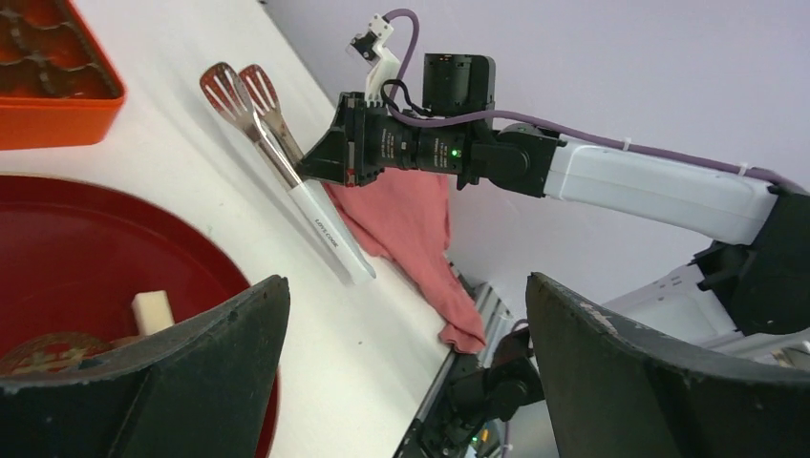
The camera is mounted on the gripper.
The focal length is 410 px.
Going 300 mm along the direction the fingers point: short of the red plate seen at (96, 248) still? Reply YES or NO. NO
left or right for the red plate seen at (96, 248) left
